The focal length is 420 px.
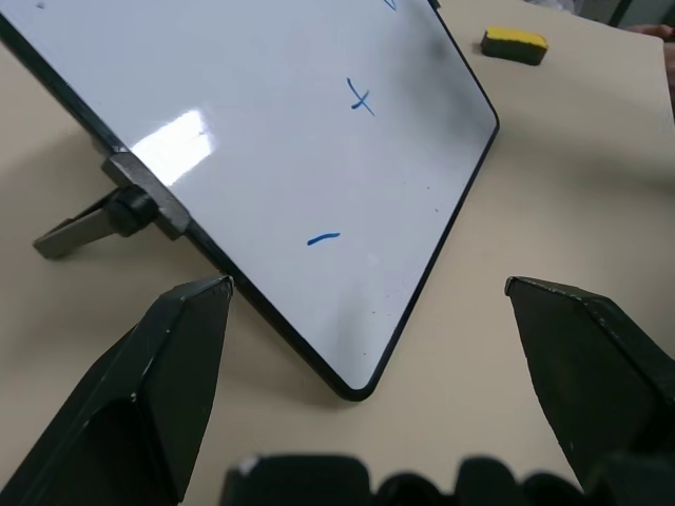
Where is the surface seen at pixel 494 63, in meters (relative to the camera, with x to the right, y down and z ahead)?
(0.179, -0.219, 0.473)

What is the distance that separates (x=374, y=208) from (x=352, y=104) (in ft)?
0.201

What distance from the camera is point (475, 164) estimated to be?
321mm

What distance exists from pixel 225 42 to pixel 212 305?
145 millimetres

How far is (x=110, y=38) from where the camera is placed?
0.151 meters

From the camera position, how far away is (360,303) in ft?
0.683

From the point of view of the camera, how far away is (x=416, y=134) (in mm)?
275

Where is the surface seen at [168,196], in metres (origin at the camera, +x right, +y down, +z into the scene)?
(-0.062, -0.021, 0.153)

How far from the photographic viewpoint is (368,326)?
0.685ft

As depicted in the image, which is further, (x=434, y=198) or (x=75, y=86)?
(x=434, y=198)

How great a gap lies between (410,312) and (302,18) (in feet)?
0.560

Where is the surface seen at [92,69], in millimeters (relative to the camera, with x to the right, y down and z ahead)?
(-86, -65, 144)

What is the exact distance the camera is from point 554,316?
8.3 cm

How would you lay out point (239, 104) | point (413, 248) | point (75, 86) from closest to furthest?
point (75, 86), point (239, 104), point (413, 248)

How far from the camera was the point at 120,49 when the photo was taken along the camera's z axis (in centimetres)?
15.3

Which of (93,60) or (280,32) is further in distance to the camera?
(280,32)

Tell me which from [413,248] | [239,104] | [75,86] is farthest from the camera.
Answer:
[413,248]

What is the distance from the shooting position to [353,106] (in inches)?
9.33

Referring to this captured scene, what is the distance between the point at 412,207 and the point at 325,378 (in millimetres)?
120

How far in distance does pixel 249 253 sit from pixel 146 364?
0.367 ft

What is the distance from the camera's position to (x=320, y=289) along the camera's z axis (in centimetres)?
19.3

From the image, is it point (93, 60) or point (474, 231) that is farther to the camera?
point (474, 231)
